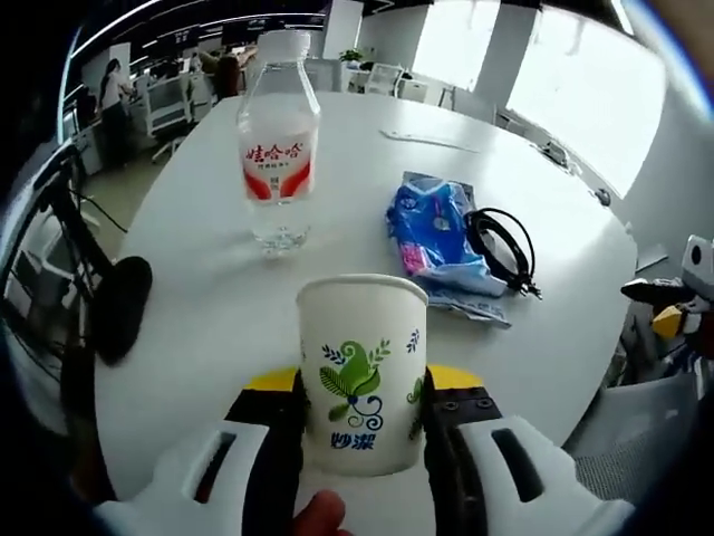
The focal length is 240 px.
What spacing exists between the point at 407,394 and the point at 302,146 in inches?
5.63

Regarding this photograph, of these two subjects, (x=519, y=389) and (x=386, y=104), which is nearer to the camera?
(x=519, y=389)

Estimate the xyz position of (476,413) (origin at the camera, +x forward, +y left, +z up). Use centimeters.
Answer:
(6.5, -4.0, -5.2)

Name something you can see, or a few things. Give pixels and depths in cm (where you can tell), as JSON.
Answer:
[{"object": "round white table", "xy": [201, 257], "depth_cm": 18.1}, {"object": "coiled black cable", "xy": [499, 248]}, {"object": "blue snack packet", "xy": [433, 228], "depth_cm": 23.2}, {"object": "white paper cup", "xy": [360, 369], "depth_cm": 7.8}, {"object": "clear water bottle", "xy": [276, 156]}]

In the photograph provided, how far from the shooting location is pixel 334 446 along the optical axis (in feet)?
0.23

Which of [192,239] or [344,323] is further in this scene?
[192,239]

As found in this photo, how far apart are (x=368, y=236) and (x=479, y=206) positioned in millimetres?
204

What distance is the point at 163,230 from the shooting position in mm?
191

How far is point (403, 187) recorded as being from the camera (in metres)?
0.25

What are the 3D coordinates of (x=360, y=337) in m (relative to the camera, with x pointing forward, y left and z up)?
(0.081, 0.001, -0.025)

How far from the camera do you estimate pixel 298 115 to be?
0.12m

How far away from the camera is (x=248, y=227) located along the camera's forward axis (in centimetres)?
21.4

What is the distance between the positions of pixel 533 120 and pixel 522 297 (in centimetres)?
294.4

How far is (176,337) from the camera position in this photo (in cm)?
13.1

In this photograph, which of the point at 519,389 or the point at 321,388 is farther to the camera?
the point at 519,389

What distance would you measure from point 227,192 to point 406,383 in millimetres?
281

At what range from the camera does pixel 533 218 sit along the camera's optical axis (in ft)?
1.15

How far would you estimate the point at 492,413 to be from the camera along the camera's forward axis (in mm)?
62
